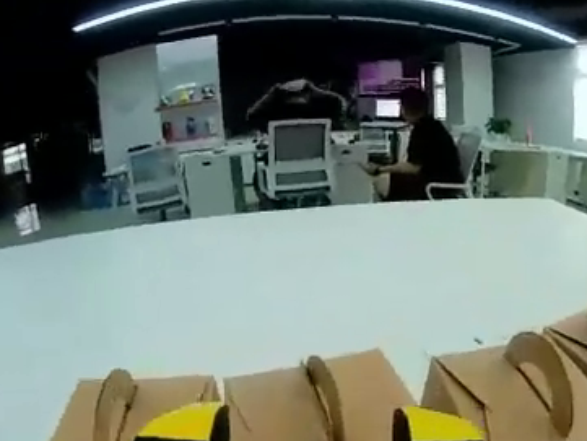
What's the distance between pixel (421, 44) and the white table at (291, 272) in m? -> 5.92 m
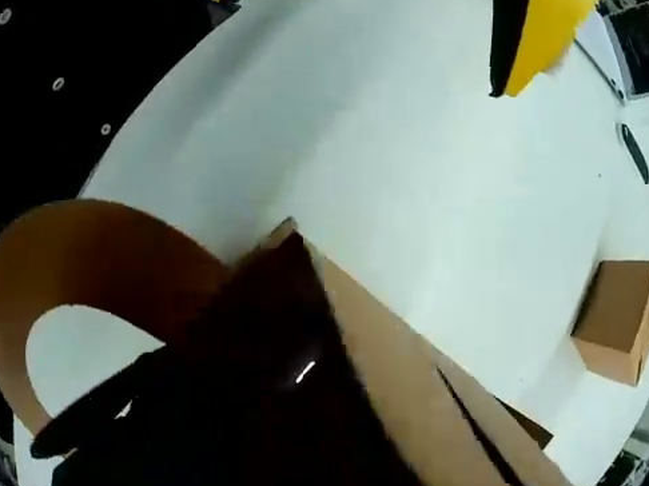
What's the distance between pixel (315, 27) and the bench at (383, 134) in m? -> 0.11 m
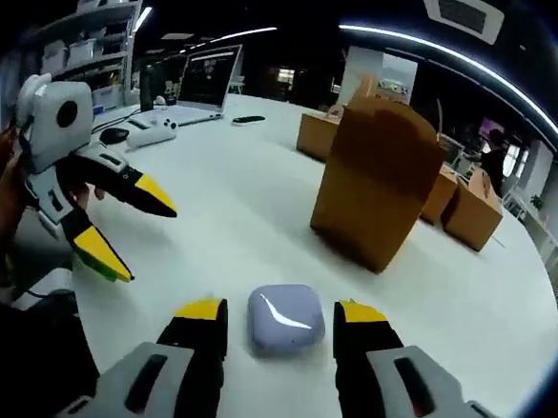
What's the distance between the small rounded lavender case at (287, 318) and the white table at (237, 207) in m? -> 0.15 m
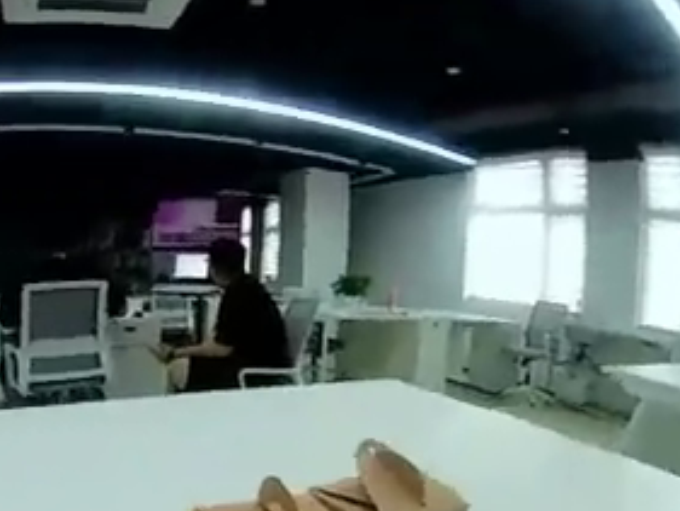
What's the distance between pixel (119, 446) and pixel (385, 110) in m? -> 4.62 m
